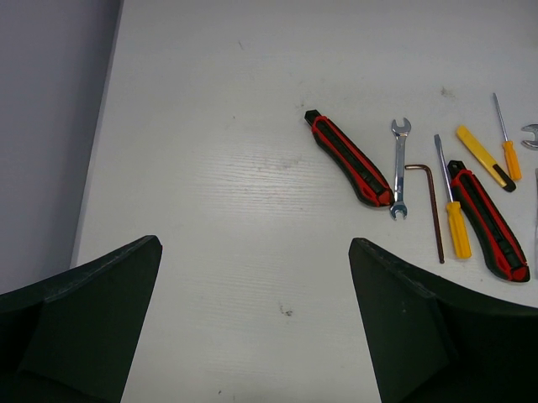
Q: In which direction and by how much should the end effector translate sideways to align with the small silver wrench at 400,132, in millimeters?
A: Right by 181mm
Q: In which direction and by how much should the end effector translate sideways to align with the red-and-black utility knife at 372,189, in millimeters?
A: Right by 135mm
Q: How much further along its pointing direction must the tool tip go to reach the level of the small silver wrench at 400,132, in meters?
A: ~0.266m
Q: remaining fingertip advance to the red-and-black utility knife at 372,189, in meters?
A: ~0.188m
